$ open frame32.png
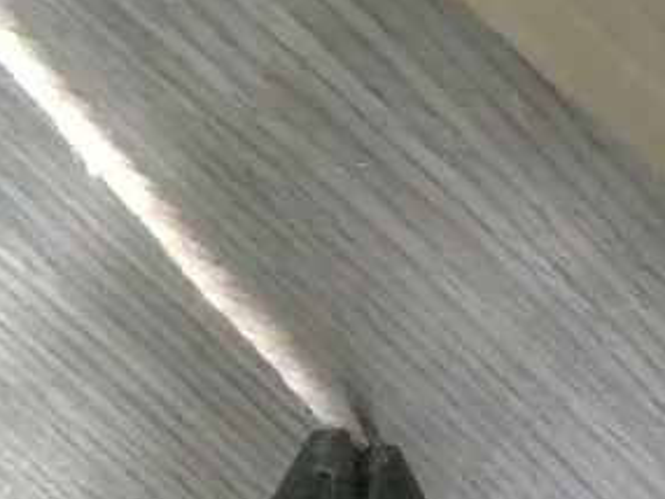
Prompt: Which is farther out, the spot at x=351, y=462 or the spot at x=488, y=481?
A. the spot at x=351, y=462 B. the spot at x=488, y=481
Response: B.

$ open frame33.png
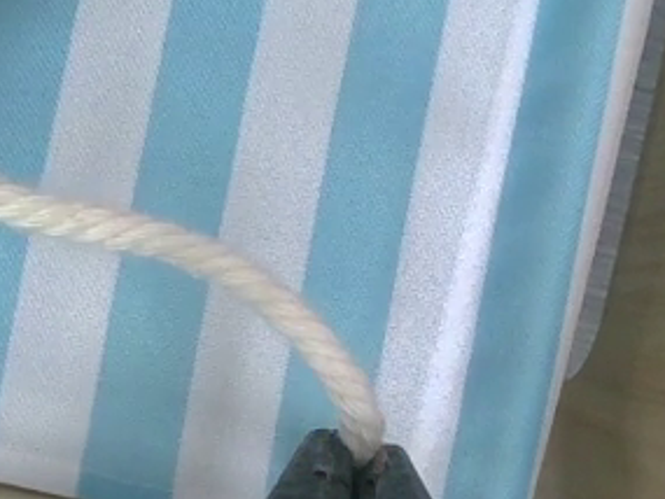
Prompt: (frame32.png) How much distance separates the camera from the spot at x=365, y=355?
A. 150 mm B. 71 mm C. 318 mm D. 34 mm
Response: A.

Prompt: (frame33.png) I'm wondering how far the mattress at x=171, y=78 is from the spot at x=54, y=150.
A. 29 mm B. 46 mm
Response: A.

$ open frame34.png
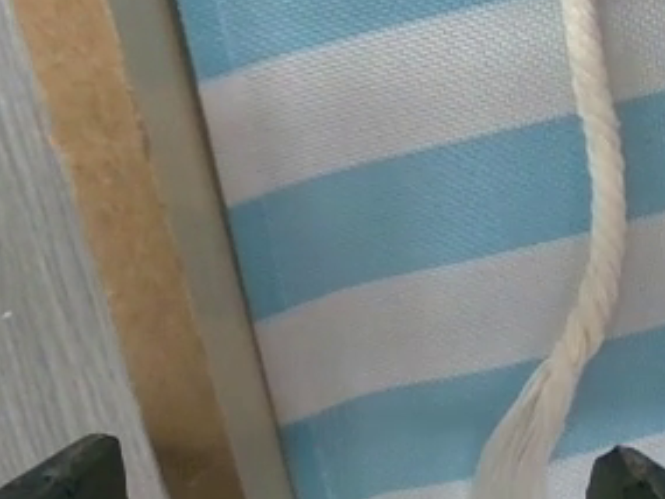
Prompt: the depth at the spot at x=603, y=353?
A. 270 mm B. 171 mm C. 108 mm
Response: B.

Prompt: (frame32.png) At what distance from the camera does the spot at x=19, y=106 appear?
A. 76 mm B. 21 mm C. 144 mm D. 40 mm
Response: C.

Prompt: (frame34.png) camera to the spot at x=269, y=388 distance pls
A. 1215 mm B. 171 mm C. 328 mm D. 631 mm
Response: B.

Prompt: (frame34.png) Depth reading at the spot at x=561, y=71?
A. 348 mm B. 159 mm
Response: B.

